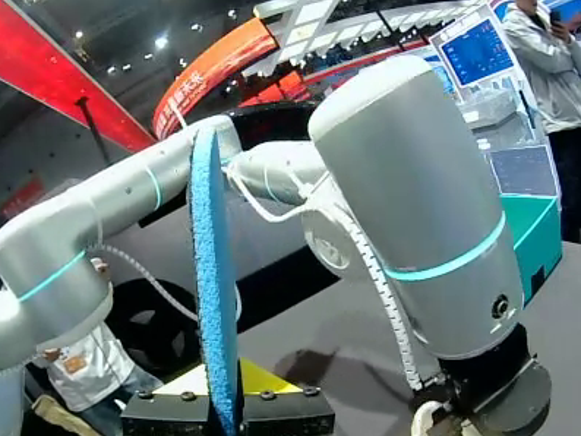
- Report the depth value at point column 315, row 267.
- ~112in
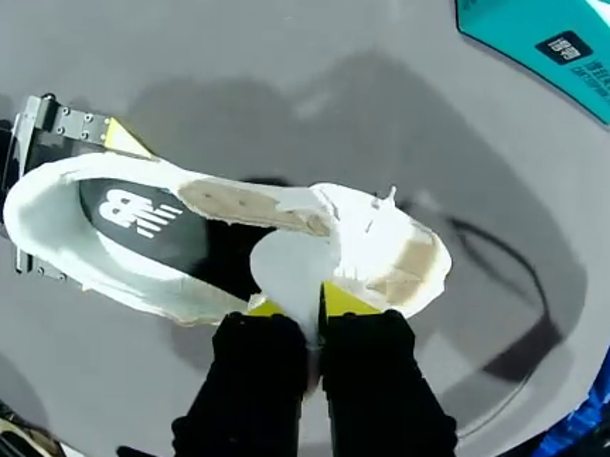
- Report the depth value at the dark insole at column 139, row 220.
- ~7in
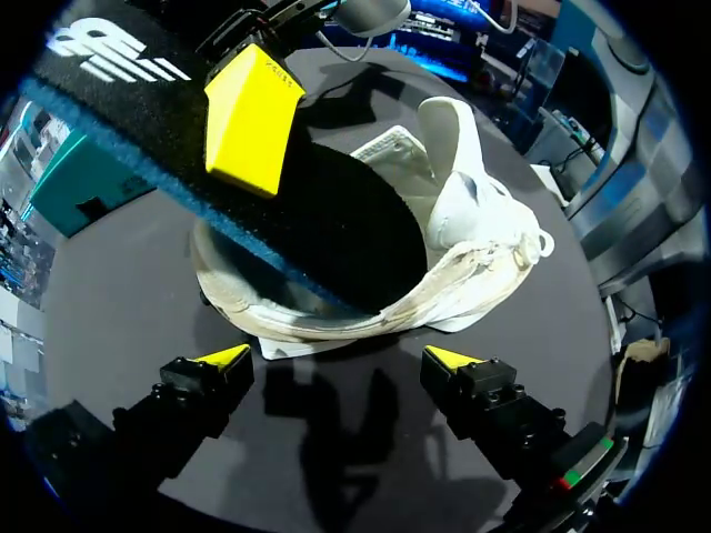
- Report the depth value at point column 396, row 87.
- ~15in
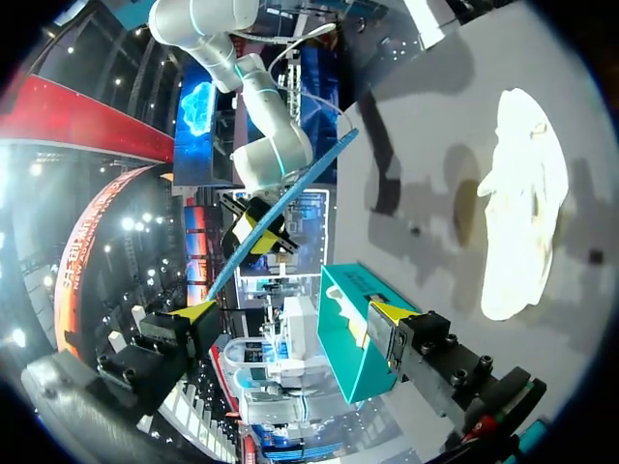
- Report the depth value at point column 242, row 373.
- ~182in
